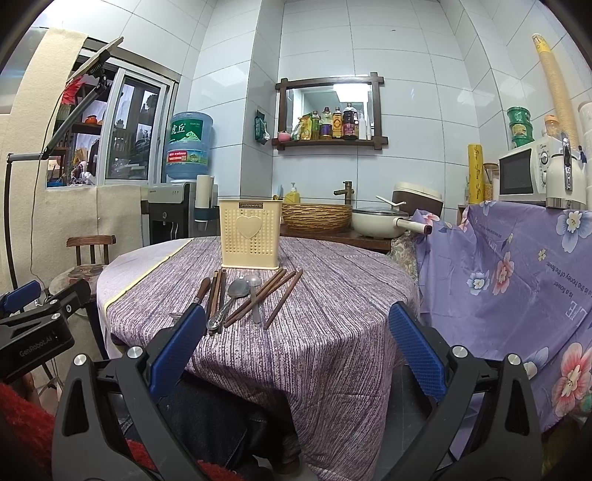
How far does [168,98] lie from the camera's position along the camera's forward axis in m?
1.10

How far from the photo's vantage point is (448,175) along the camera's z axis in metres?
1.18

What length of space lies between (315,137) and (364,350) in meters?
1.35

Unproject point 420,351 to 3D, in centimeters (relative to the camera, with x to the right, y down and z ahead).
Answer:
(5.1, 4.6, 7.5)

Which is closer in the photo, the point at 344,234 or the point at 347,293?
the point at 347,293

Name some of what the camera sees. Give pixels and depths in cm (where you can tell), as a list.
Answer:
- cream perforated utensil holder (250, 234): 48.8 cm
- purple flowered cloth (518, 266)
- pan (377, 222): 93.7 cm
- wooden-handled utensil (202, 289): 35.1 cm
- round table (333, 333): 25.2 cm

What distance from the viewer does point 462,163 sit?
113.2 cm

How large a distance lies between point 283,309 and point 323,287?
115 millimetres

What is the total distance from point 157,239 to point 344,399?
4.071 feet

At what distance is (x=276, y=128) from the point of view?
1.48m

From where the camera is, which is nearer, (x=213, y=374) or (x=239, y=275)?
(x=213, y=374)

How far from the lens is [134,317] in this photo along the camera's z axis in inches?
9.33

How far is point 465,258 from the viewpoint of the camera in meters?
0.80

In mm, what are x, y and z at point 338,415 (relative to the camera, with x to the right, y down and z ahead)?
(59, 247, 244)

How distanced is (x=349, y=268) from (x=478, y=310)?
63.2 centimetres

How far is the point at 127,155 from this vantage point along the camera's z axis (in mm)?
972

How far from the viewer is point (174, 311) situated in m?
0.28

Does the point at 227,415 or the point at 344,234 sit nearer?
the point at 227,415
